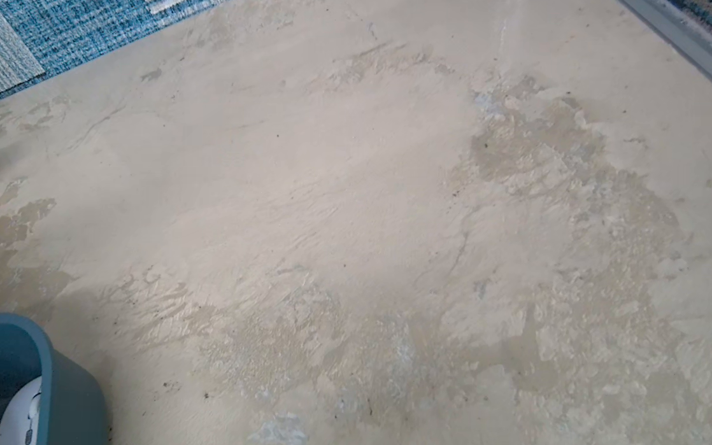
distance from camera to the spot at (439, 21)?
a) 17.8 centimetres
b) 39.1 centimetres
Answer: b
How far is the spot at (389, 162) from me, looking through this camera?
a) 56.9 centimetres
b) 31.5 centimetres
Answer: b
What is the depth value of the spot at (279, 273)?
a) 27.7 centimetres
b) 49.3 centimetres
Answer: a
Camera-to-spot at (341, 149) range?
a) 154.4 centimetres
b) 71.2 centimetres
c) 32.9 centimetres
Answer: c
